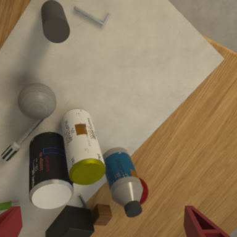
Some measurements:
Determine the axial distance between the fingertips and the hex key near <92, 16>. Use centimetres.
28.9 cm

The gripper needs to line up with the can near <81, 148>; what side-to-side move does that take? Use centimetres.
Left 5.0 cm

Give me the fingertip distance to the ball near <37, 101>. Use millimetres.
282 mm

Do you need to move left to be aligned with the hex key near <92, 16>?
Yes

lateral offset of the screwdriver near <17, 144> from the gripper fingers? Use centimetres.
Left 17.5 cm

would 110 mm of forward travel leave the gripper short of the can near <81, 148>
Yes

